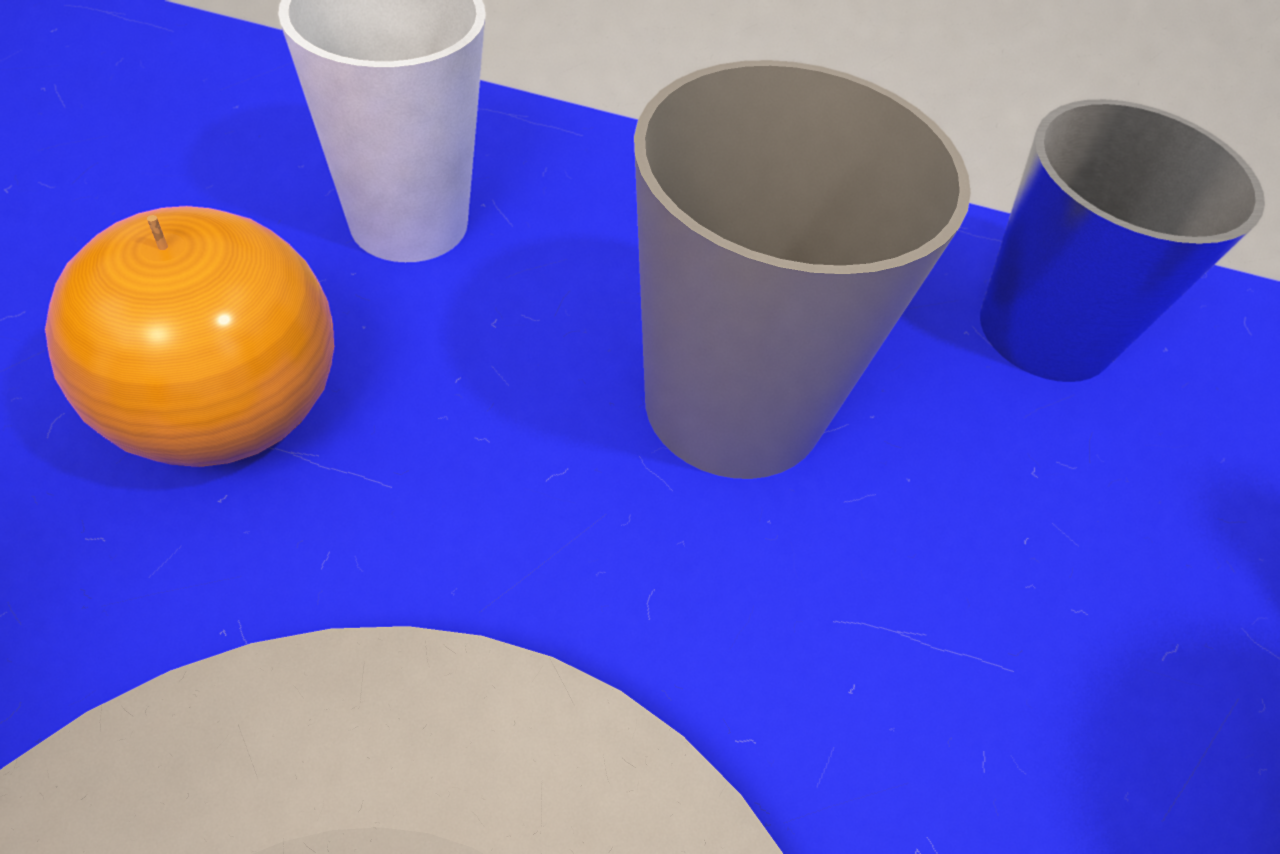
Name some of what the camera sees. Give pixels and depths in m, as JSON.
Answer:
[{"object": "cup", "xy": [786, 195], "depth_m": 0.317}]

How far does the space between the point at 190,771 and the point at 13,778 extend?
1.57 inches

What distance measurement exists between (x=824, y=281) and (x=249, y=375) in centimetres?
15.8

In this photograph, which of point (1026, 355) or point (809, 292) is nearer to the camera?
point (809, 292)

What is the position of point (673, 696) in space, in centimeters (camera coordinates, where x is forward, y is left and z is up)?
(27.7, -1.0, -7.7)

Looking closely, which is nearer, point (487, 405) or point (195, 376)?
point (195, 376)

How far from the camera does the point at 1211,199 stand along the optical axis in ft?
1.111

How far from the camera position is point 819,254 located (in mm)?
325

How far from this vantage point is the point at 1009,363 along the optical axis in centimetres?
37.2

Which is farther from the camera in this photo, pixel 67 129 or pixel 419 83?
pixel 67 129

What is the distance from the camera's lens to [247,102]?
425mm

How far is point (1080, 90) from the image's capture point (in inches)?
68.81

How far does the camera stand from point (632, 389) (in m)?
0.346

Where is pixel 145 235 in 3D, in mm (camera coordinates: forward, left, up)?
(268, 137, 53)

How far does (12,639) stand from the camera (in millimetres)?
269

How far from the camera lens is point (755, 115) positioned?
29.8cm

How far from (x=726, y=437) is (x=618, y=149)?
18.2 cm

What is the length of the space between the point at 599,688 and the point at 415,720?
0.161 feet
